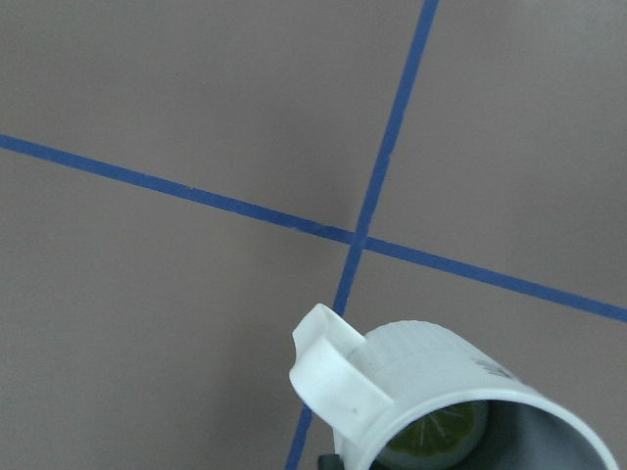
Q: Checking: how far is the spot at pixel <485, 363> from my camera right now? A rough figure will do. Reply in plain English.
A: Relative to the camera, the spot at pixel <485, 363> sits at a depth of 18 cm.
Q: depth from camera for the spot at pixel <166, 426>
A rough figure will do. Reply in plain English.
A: In this image, the depth of the spot at pixel <166, 426> is roughly 36 cm.
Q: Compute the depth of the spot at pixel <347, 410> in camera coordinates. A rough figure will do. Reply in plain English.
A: In camera coordinates, the spot at pixel <347, 410> has a depth of 14 cm.
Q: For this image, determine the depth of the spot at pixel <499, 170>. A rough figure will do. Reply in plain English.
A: From the lens, the spot at pixel <499, 170> is about 34 cm away.
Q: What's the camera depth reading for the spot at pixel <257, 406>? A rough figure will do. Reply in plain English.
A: The distance between the camera and the spot at pixel <257, 406> comes out to 36 cm.
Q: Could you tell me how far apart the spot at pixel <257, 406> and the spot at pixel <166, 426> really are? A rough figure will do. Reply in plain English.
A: Measured point to point, the spot at pixel <257, 406> and the spot at pixel <166, 426> are 7 cm apart.
